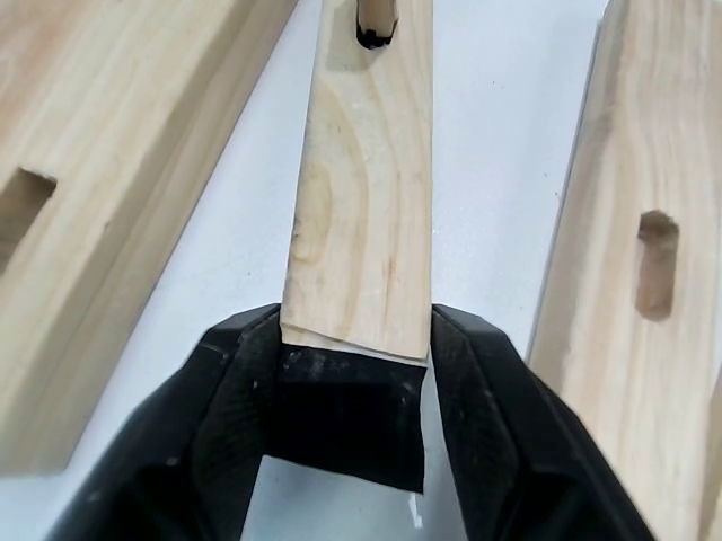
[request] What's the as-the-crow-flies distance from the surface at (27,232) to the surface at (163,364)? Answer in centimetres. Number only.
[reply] 5.0
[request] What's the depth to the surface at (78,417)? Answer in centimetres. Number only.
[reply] 9.7
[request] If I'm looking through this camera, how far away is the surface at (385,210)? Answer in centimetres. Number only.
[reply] 10.0
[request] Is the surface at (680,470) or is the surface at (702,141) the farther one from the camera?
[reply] surface at (702,141)
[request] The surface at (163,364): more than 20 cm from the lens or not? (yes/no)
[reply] No.
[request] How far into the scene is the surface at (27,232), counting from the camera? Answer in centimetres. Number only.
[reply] 9.1
